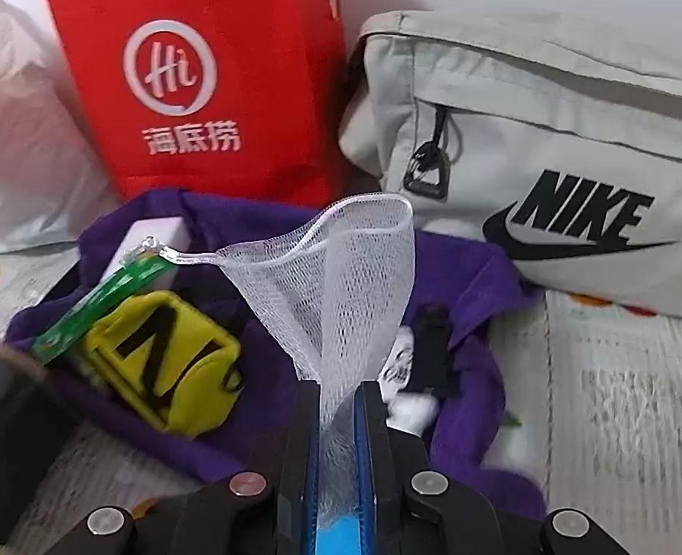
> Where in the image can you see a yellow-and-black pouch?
166,360
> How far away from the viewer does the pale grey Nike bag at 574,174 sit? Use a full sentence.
The distance from the camera to the pale grey Nike bag at 574,174 comes out to 10.2 inches.
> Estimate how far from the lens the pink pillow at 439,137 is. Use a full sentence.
I can't answer that: there isn't a pink pillow in the photo.
